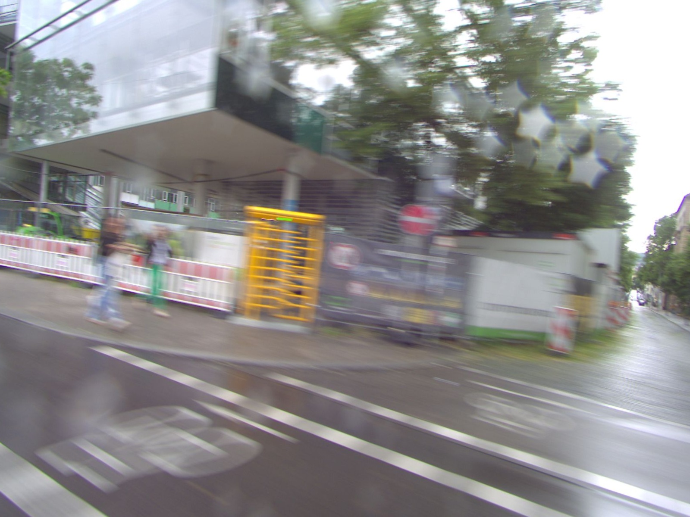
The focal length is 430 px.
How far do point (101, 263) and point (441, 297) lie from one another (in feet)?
21.7

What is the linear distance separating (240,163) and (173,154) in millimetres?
2408

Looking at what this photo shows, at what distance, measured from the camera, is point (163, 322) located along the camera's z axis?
8.46 meters

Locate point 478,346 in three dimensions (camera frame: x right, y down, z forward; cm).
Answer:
(289, 184, 922)

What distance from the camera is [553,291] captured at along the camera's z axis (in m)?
10.9

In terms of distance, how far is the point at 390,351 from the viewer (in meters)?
7.90

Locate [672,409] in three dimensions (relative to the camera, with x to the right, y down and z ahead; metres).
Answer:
(5.22, 2.31, 6.75)

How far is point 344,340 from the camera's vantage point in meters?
8.47

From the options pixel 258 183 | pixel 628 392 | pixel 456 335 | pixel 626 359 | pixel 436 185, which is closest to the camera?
pixel 628 392

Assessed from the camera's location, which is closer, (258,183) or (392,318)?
(392,318)

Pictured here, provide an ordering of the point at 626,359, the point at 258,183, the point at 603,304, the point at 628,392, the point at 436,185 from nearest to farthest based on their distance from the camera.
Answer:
the point at 628,392, the point at 436,185, the point at 626,359, the point at 603,304, the point at 258,183

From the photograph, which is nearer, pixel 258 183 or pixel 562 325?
pixel 562 325

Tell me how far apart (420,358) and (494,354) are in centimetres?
165

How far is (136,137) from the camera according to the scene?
13.8 meters

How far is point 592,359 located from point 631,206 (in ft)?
37.3

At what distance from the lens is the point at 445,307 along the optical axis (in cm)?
943

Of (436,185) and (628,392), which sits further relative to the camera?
(436,185)

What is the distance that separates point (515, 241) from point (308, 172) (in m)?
8.19

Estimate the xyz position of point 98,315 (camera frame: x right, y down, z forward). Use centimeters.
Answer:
(-410, 91, 704)

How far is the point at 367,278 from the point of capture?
925 centimetres

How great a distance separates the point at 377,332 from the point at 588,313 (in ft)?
24.7

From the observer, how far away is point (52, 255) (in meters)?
11.3

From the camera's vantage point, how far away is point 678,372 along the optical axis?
10318 mm
